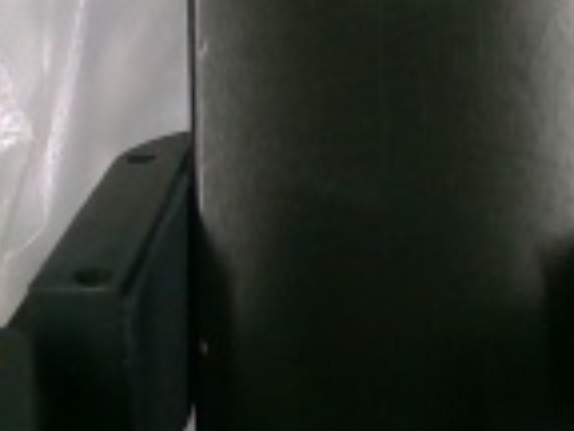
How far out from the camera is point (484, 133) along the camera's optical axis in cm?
8.7

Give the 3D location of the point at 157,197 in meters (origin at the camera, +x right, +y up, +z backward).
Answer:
(-0.012, 0.002, -0.085)

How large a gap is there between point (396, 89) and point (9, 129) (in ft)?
0.21

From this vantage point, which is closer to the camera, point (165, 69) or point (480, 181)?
point (480, 181)

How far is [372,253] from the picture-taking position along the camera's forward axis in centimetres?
8.7

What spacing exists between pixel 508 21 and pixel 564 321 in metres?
0.03

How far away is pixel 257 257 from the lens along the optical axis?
3.46 inches

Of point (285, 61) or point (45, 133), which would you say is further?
point (45, 133)

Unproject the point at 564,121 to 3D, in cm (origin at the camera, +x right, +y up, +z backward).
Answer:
(2.8, 1.0, -8.6)

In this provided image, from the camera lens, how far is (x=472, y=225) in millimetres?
86

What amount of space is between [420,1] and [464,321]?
0.03 meters

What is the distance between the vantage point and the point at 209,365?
3.45 inches

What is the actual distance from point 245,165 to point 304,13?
17 millimetres

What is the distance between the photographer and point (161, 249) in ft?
0.26

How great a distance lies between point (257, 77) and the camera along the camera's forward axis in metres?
0.09

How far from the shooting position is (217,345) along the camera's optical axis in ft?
0.29

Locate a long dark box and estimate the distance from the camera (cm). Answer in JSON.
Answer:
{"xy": [420, 93], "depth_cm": 8.7}
